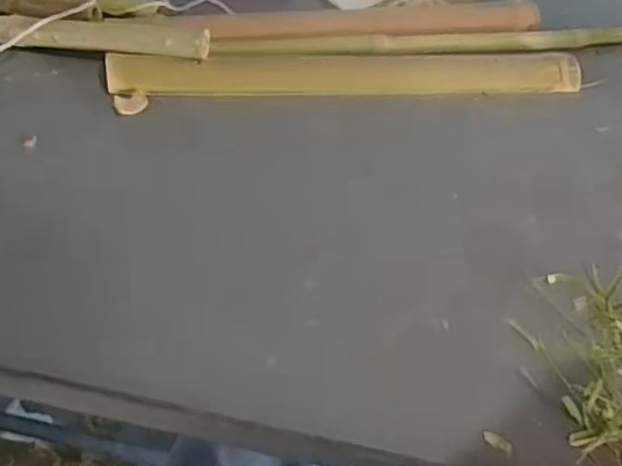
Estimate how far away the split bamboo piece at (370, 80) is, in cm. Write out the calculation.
Opposite edges: (107, 83), (581, 83)
Actual size ≈ 33.9 cm
Apparent size = 581 − 107 = 474 px
Focal length ≈ 700 px
Distance from the camera = focal length × actual size ÷ apparent size = 700 × 33.9 ÷ 474 = 50.1 cm
